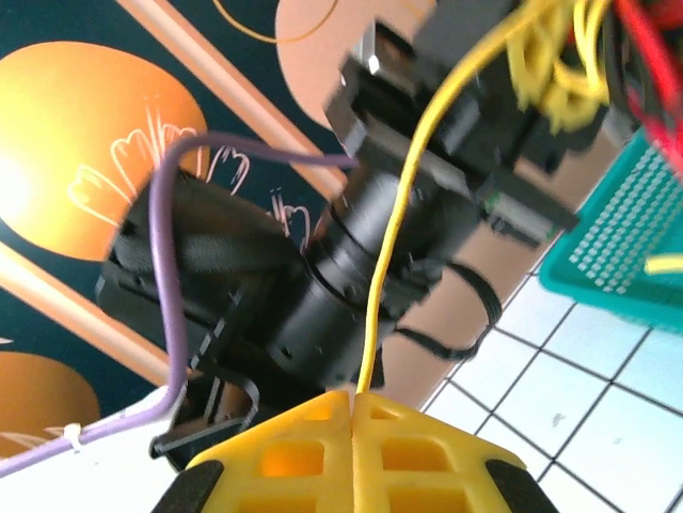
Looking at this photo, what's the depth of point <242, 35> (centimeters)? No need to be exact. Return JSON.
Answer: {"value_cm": 54}
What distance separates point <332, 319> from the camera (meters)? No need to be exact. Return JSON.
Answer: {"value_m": 0.18}
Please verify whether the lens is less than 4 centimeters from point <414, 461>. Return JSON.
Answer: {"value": false}
